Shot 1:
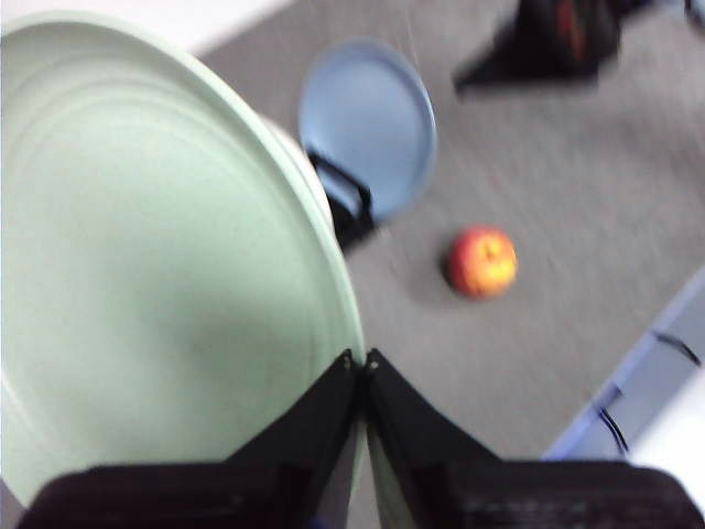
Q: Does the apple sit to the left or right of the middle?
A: Right
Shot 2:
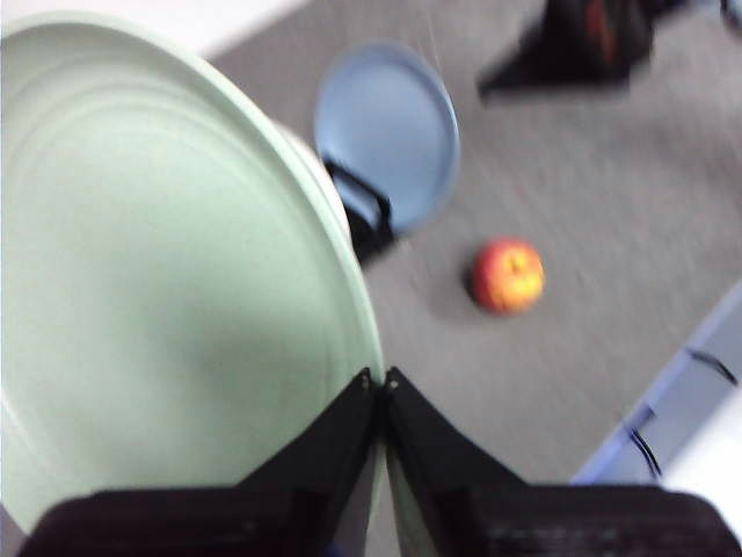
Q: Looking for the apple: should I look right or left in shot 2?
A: Right
